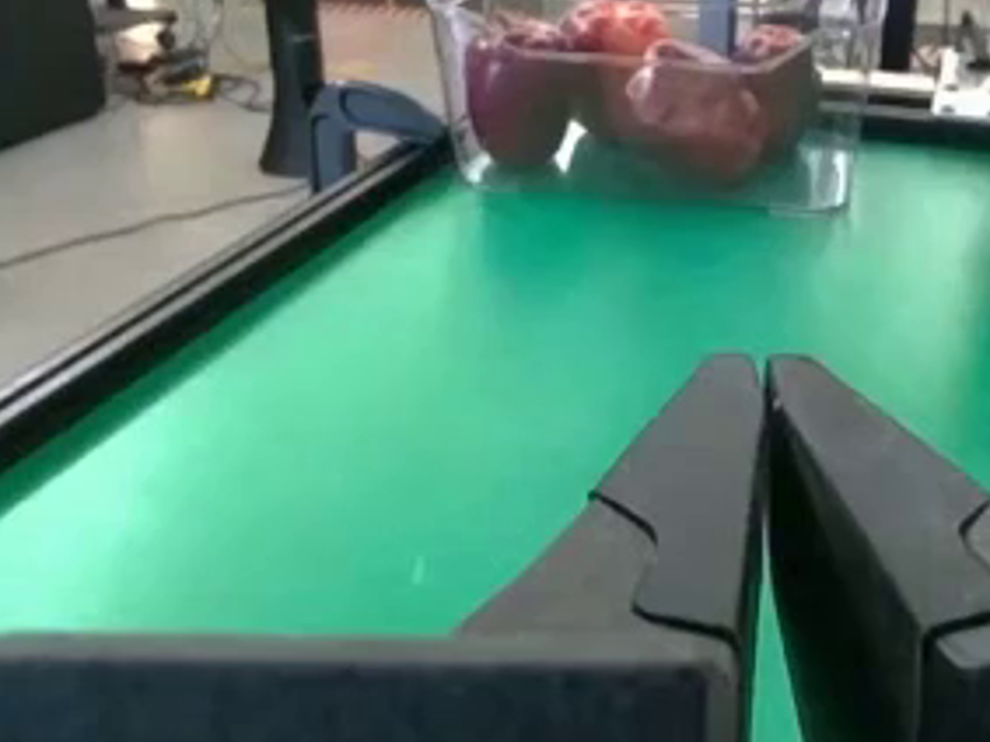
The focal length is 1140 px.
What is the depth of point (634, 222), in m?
0.614
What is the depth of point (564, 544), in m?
0.068
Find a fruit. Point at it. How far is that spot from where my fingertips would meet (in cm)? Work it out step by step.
Where the fingertips would meet: pixel (770, 415), depth ≈ 11.0 cm
Fruit: pixel (512, 78), depth ≈ 62.4 cm
Forward = object depth - fingertip depth = 62.4 - 11.0 = 51.4 cm
Right of the fingertips ≈ -9.4 cm
Down from the fingertips ≈ -9.5 cm
Straight-line distance = √(forward² + right² + down²) = √(51.4² + (-9.4)² + (-9.5)²) = 53.1 cm
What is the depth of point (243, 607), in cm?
33.6
